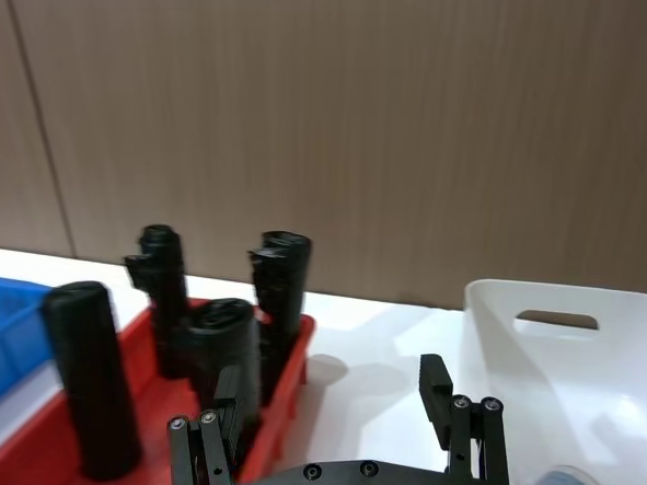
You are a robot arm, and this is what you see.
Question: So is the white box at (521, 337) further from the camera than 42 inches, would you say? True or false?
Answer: False.

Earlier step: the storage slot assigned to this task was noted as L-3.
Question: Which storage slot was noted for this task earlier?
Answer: The storage slot noted earlier was L-3.

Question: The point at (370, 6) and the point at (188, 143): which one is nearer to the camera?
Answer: The point at (370, 6) is closer.

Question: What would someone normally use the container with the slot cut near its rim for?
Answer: It is normally used for holding, storing or carrying things.

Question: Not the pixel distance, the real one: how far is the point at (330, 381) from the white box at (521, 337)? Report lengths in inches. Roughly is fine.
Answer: Roughly 8 inches.

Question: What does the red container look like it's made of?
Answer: It looks like it's made of plastic.

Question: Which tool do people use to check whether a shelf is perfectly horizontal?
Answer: A spirit level

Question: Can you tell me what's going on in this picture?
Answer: A black gripper is over a white table holding a red bin with several black rolls in it, with a white bin on the right and part of a blue one on the left.

